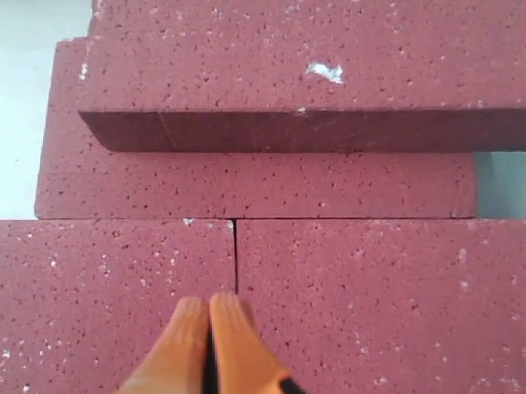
the brick seen at 24,320 ahead of fingertips along the gripper's axis = 11.6 cm
side shift to align with the brick seen at 24,320 = 9.4 cm left
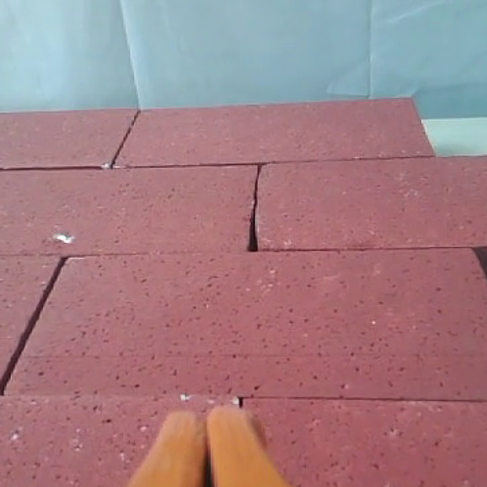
the brick seen at 373,129 ahead of fingertips along the gripper's axis = 42.1 cm
side shift to align with the brick seen at 373,129 = 13.0 cm right
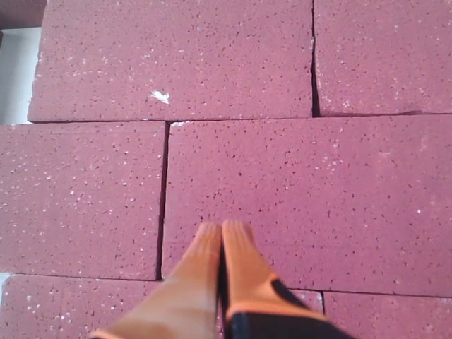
the brick seen at 344,198 ahead of fingertips along the gripper's axis = 11.1 cm
side shift to align with the brick seen at 344,198 = 8.4 cm right
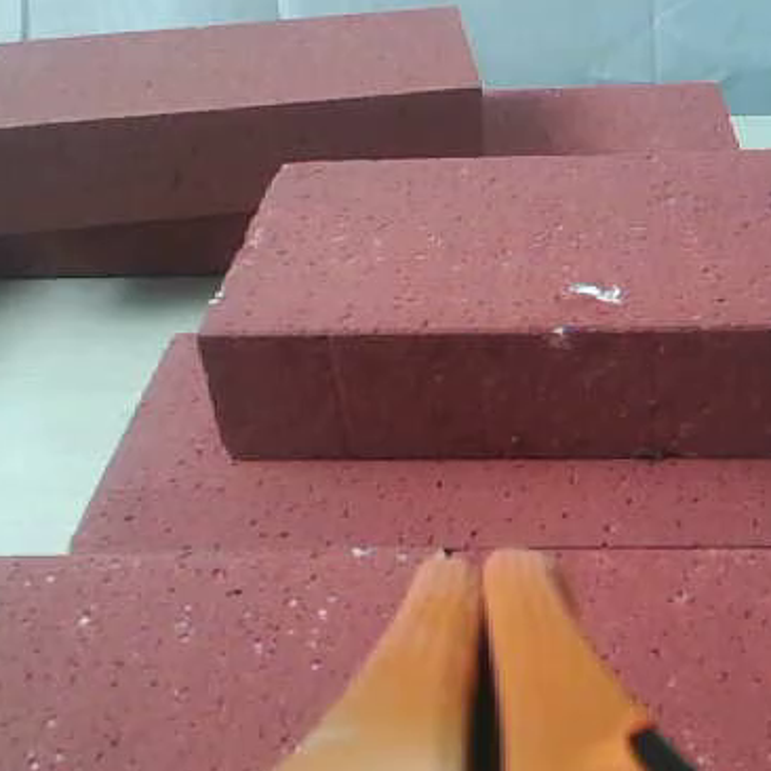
the brick seen at 85,131 ahead of fingertips along the gripper's axis = 34.1 cm
side shift to align with the brick seen at 85,131 = 16.5 cm left
